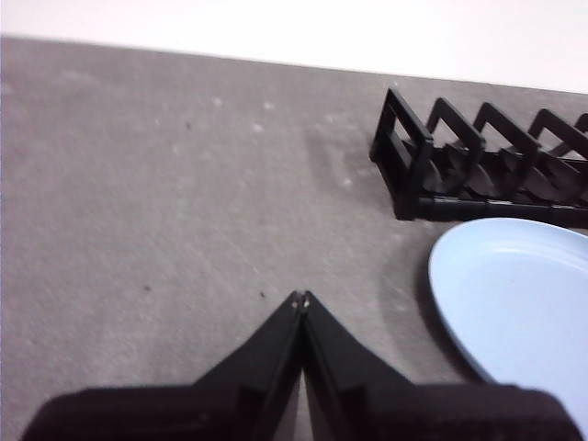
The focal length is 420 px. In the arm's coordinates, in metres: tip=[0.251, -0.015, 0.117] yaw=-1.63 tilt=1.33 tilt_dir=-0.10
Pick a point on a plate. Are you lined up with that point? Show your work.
Plate: pixel (509, 277)
Where the gripper would land if it went straight down: below the picture
Gap right in the picture ≈ 0.174 m
Gap up in the picture ≈ 0.144 m
Picture right, in the arm's axes = (cos(yaw), sin(yaw)) = (cos(-1.63), sin(-1.63)) = (-0.059, -0.998)
Picture up, in the arm's axes = (-sin(yaw), cos(yaw)) = (0.998, -0.059)
Move = gap right × picture right + gap up × picture up = 0.174 × (-0.059, -0.998) + 0.144 × (0.998, -0.059) = (0.133, -0.182) m
Goal = tip + move = (0.251, -0.015) + (0.133, -0.182) = (0.384, -0.197) m
Length of the move = √(0.133² + (-0.182)²) = 0.225 m
Lined up (within 0.02 m)? 0.225 ≥ 0.02, so no
